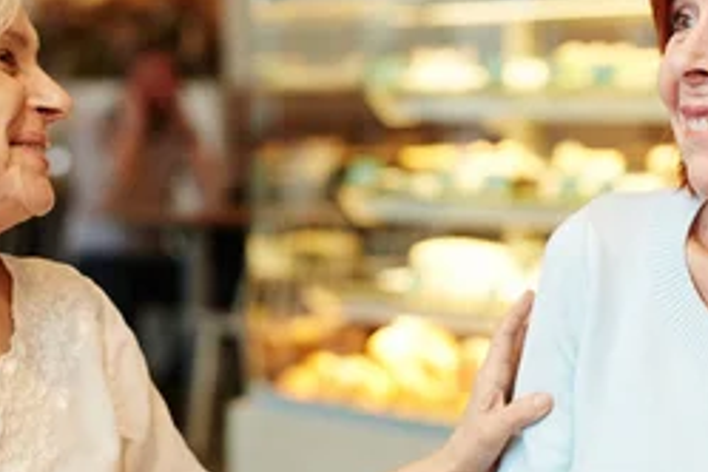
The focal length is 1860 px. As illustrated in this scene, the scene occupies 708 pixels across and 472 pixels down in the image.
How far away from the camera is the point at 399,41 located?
549 cm

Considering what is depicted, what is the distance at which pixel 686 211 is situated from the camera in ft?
7.81

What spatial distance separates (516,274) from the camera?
516 centimetres

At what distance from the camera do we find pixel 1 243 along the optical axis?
22.7 feet

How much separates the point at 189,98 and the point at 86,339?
546cm

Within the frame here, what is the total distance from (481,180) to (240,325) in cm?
239

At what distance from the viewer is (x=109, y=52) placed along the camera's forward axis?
949cm

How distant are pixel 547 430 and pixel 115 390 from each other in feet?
1.84

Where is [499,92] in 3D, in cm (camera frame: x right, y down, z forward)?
(40, -40, 519)

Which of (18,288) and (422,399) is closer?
(18,288)

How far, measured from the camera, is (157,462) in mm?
2451

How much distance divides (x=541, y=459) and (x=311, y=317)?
3385 millimetres

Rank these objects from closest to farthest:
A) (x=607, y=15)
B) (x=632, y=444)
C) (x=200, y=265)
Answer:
(x=632, y=444)
(x=607, y=15)
(x=200, y=265)

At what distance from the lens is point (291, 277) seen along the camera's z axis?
574 cm

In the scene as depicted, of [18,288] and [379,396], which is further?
[379,396]

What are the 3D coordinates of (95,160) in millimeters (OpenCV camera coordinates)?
(-1071, -311, 7746)

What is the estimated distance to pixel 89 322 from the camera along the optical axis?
2.41 m

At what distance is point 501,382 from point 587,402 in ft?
0.57

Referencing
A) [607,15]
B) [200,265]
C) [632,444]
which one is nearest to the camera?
[632,444]

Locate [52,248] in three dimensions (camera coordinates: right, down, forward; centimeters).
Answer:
(-134, 6, 829)

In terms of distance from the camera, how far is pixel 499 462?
243cm

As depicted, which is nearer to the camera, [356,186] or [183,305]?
[356,186]

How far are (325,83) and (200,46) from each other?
429 centimetres
